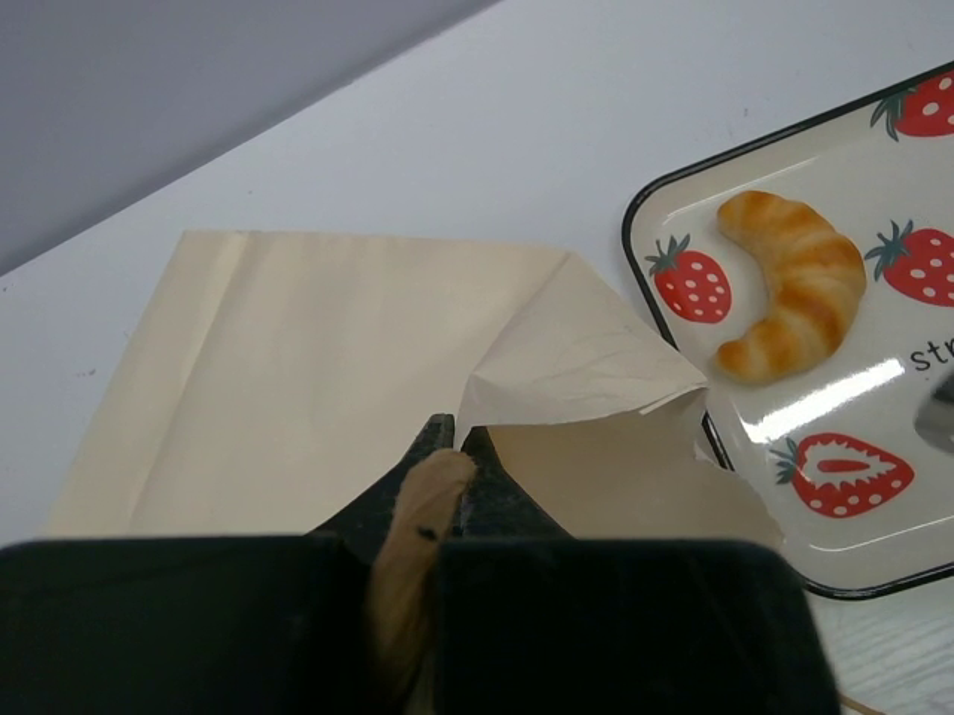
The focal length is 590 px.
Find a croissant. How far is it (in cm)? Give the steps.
Position in the image: (813, 268)
Endpoints: (790, 373), (792, 202)
Size in the image = √((792 − 790)² + (373 − 202)²) = 171 px
Actual size ≈ 9.8 cm
Depth = focal length × actual size / size in the image = 590 × 9.8 / 171 = 33.8 cm
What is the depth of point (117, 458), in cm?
42.2
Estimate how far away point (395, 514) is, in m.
0.087
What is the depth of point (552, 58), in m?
0.437
